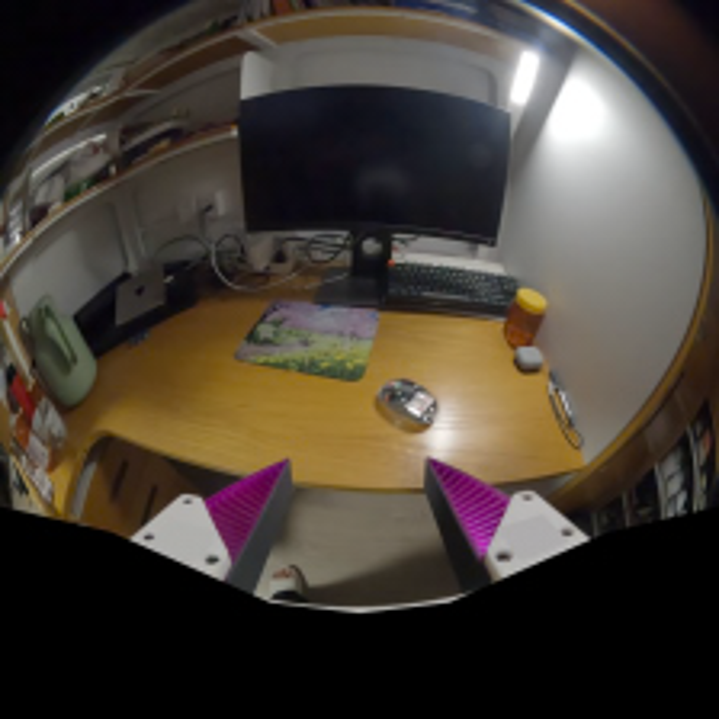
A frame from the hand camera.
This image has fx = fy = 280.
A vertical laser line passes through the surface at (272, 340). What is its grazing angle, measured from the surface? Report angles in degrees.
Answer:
88
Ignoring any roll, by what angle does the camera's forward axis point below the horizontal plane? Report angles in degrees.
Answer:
45
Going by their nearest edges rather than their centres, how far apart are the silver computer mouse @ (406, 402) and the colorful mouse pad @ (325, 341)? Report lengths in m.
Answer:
0.058
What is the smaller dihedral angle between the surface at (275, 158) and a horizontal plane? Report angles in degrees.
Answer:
88
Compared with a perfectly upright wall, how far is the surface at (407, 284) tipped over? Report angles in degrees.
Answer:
77
